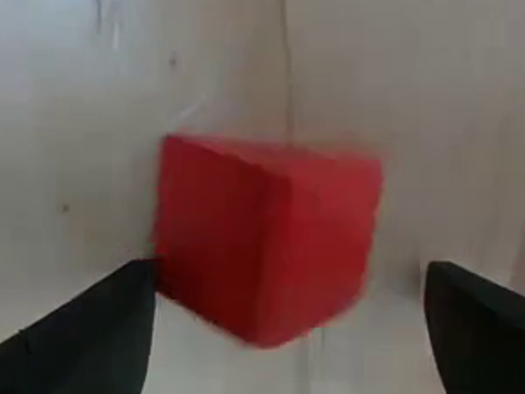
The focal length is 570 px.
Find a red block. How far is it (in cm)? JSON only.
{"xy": [265, 221], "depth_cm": 9.2}
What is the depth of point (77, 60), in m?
0.099
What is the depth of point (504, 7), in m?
0.100
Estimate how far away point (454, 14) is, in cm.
10.0
